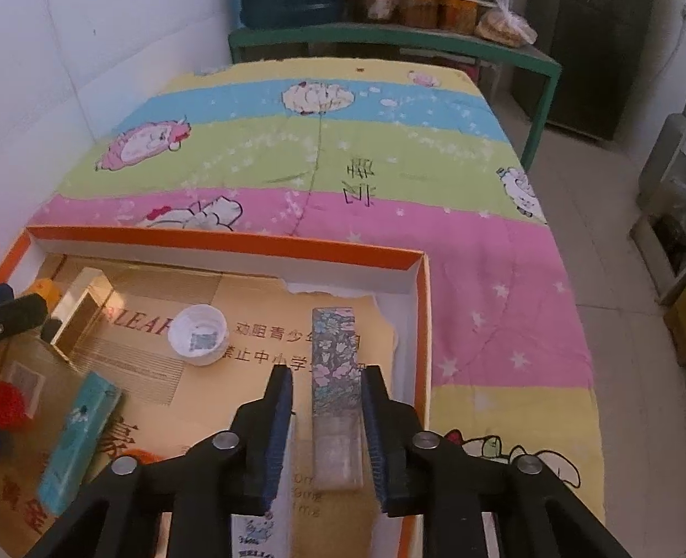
- Give me the range from the camera to the striped cartoon-sheep quilt located at (x=336, y=174). In m, please. Answer in a sentence.
- The striped cartoon-sheep quilt located at (x=336, y=174) appears at a camera distance of 0.257 m.
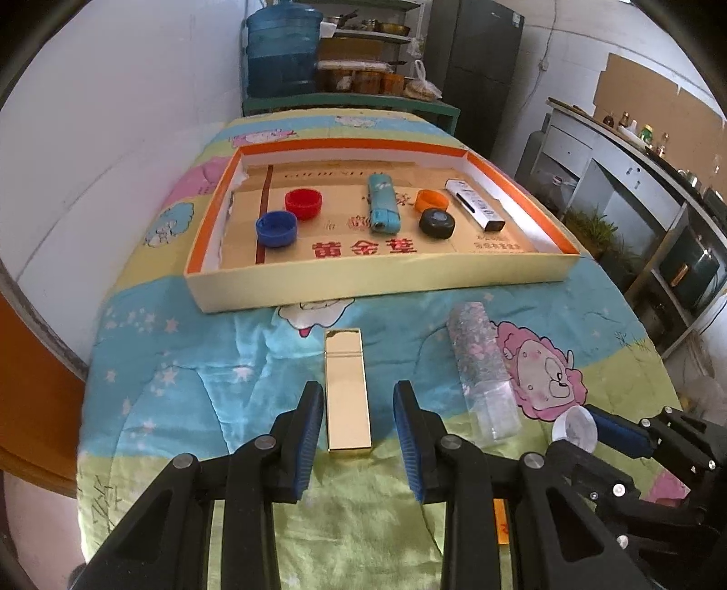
- Give me the range from the camera to the spot at pixel (x=486, y=226). In m, please. Answer in a sentence.
- The spot at pixel (x=486, y=226) appears at a camera distance of 0.233 m.
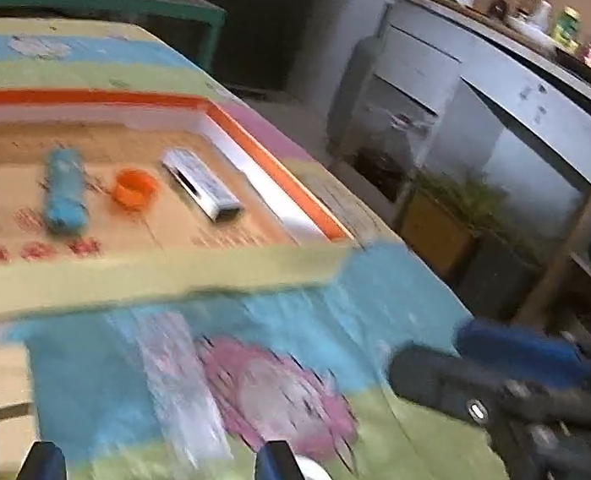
- Give me the range from the camera to the spot at pixel (x=435, y=255). In m, please. Answer in a sentence.
- The spot at pixel (x=435, y=255) appears at a camera distance of 1.492 m.
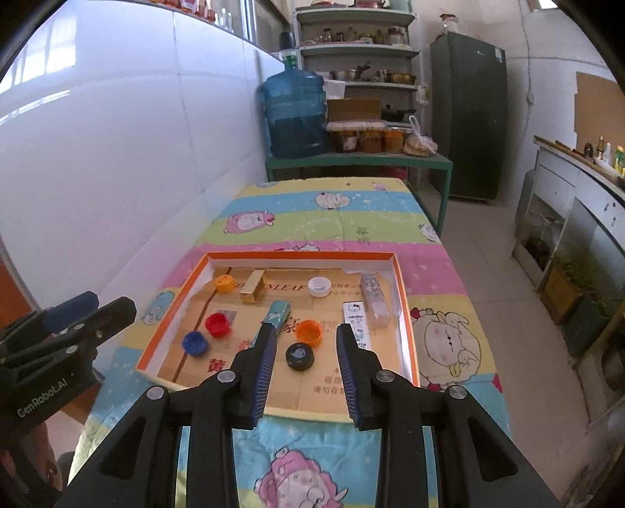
- Give me the range from the camera to the black cap located at (x=300, y=356). In m, please. Answer in a sentence.
- The black cap located at (x=300, y=356) appears at a camera distance of 0.240 m.
